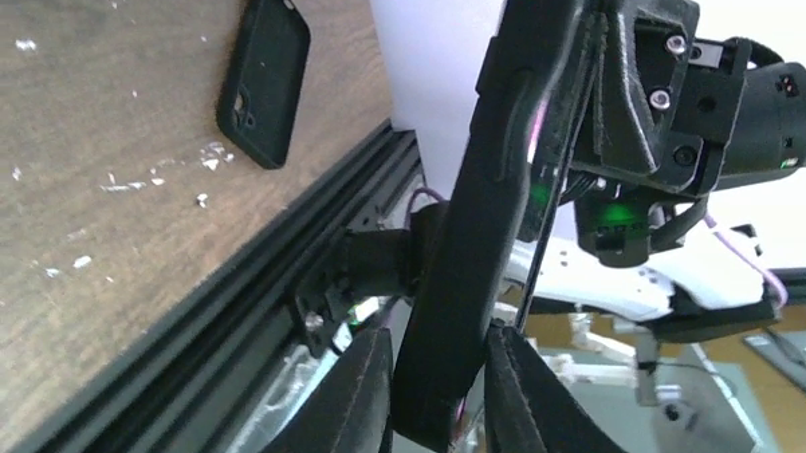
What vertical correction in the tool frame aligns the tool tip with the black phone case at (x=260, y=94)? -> Down 49 mm
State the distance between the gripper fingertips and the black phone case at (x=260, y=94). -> Roughly 354 mm
